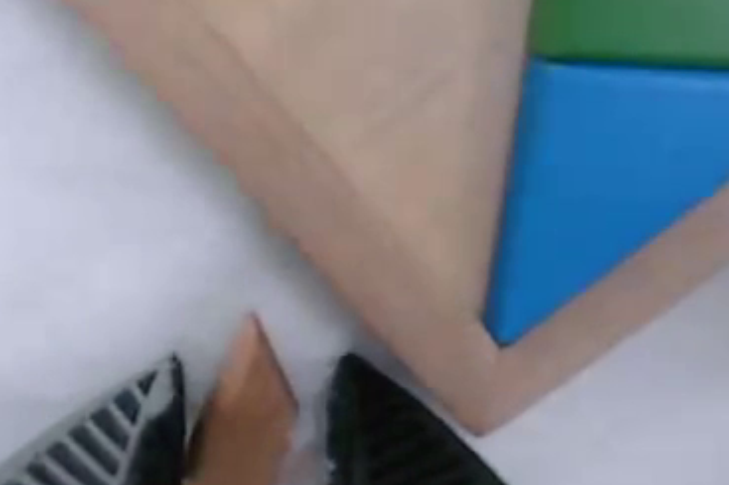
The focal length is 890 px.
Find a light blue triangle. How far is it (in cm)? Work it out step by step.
Pixel: (634, 160)
Endpoints: (564, 62), (679, 217)
Span in pixels = sqrt((679 - 564)**2 + (217 - 62)**2) = 193 px
Real span ~ 2.2 cm
Distance = focal length * real span / span in pixels = 890 * 2.2 / 193 = 10.1 cm
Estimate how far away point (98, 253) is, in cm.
11.0
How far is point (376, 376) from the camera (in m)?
0.115
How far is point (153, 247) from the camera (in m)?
0.110
